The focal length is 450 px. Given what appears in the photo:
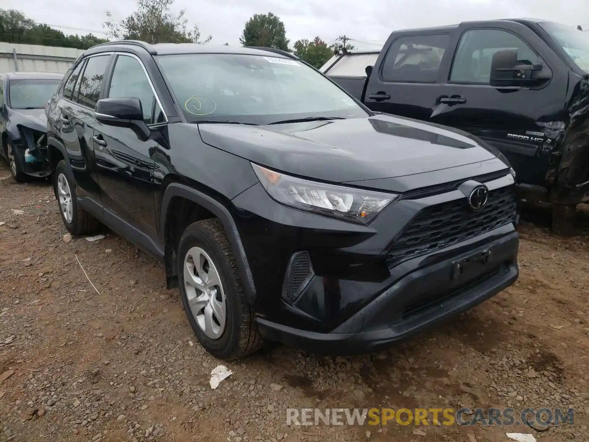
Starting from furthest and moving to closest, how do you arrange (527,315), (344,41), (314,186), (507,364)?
1. (344,41)
2. (527,315)
3. (507,364)
4. (314,186)

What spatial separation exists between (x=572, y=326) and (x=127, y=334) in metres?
2.85

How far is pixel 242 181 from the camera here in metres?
2.11

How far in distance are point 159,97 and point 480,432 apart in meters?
2.51

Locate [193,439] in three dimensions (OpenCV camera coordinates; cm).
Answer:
(-46, 100, 208)

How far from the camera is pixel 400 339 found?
201 cm

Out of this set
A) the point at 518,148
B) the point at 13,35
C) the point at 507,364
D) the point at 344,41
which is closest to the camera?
the point at 507,364

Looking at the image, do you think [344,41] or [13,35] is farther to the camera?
[13,35]

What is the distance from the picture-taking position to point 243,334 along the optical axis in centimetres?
227

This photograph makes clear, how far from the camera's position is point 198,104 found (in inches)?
109

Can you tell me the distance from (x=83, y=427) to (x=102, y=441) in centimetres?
16

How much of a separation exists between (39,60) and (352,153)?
3419 cm

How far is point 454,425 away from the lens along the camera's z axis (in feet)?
6.97

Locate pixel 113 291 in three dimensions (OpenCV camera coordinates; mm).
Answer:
(-1405, 546, 3518)

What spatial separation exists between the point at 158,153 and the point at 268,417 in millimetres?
1586

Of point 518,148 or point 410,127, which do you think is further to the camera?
point 518,148

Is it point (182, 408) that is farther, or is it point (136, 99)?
point (136, 99)

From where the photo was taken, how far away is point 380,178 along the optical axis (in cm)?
199

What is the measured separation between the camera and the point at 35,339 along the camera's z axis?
289 cm

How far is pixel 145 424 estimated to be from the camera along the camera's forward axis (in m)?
2.18

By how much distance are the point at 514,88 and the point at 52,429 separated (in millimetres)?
4268

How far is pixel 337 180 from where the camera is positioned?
1.97 metres

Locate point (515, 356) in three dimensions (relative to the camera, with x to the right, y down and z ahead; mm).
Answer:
(1262, 776, 2596)
